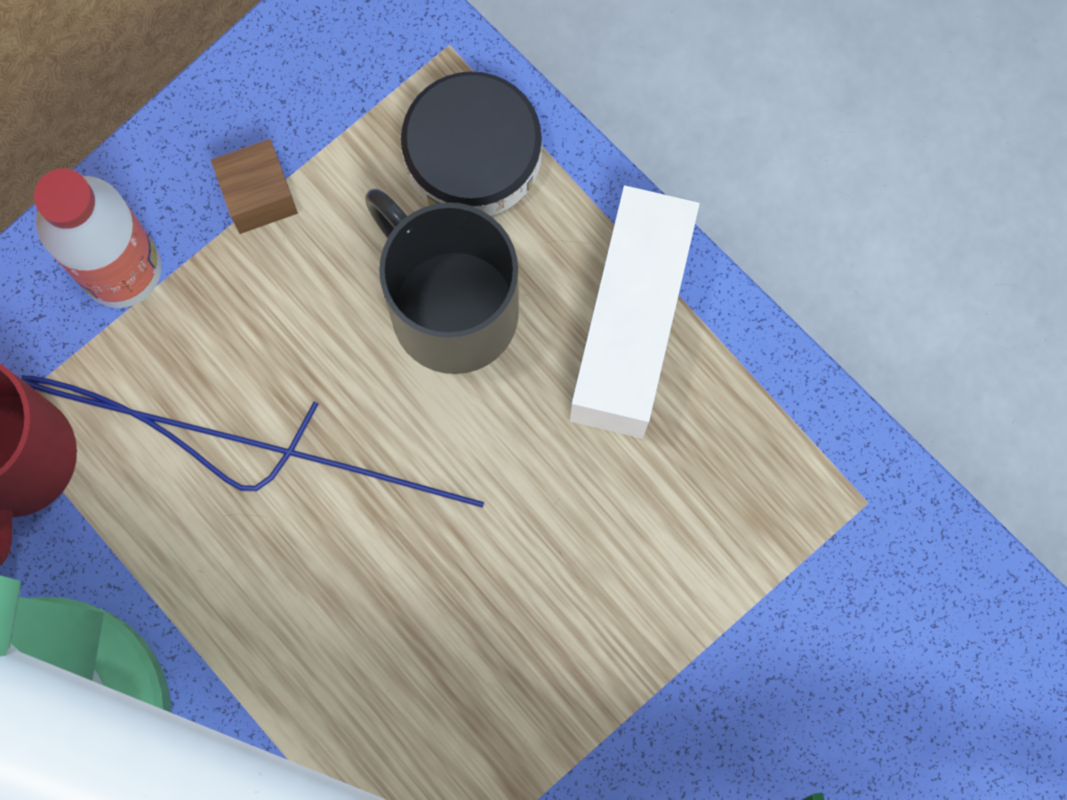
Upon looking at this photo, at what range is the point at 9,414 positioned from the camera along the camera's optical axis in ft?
3.849

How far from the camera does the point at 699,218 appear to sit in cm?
186.4

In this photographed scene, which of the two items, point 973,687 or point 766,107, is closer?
point 973,687

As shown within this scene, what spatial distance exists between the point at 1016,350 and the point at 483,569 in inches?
33.38

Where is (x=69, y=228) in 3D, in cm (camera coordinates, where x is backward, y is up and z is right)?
(-105.9, 9.3, -25.1)

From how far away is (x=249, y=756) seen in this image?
33.19 inches

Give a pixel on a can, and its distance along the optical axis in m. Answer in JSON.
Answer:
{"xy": [472, 142], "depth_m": 1.174}

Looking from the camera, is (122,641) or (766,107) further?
(766,107)

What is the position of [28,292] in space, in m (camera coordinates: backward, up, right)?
(-1.192, 0.065, -0.308)

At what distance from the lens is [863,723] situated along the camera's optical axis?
1146 mm

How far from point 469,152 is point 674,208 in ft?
0.426

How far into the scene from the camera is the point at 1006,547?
3.825 feet

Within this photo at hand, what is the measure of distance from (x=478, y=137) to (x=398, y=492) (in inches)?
8.58

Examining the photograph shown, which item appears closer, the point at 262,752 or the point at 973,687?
the point at 262,752

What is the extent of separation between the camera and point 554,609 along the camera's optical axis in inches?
45.56

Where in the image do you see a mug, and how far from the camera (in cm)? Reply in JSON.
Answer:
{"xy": [447, 283], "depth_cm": 119.0}

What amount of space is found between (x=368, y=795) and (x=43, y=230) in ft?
1.285

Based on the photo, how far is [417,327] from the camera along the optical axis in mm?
1084

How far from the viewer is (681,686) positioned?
3.772 ft
